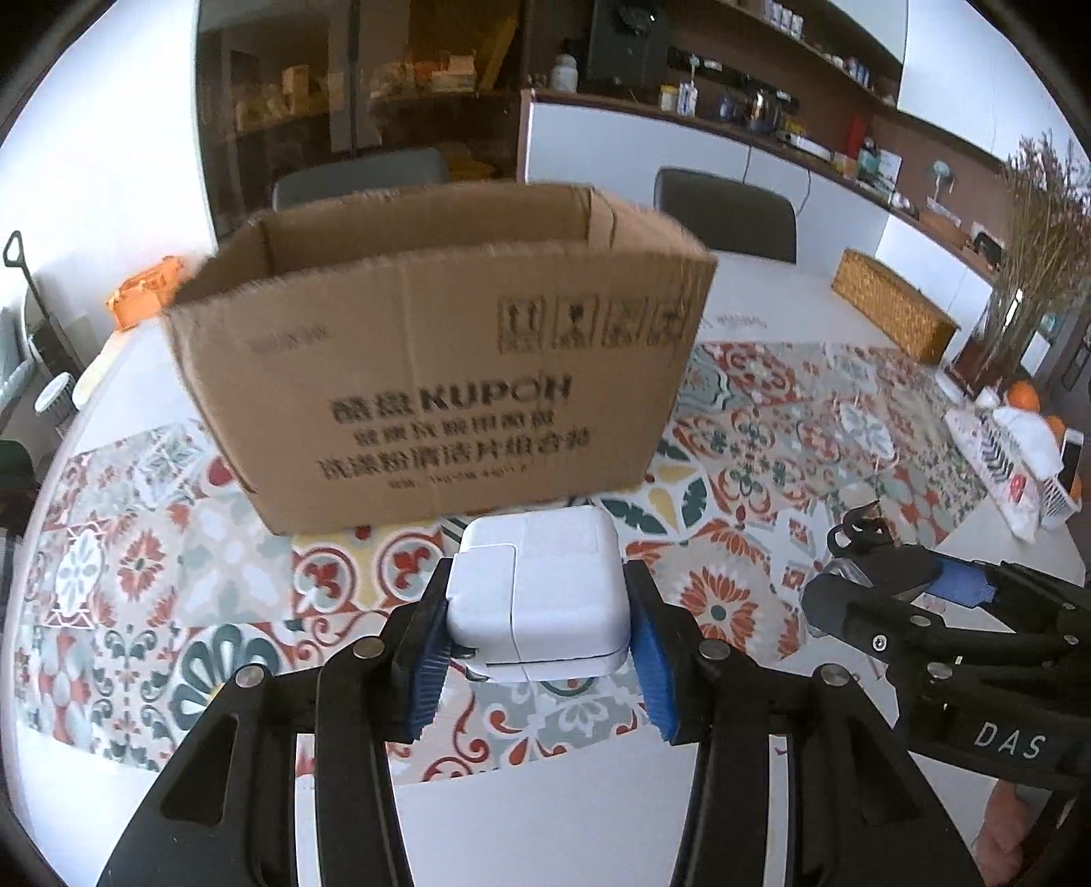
Does a 0.08 meters opening suffice to grasp the white power adapter at [543, 601] across its width?
A) No
B) Yes
Answer: B
Which of the white power adapter at [543, 601] and the open cardboard box at [437, 383] is at the greater distance from the camera?
A) the white power adapter
B) the open cardboard box
Answer: B
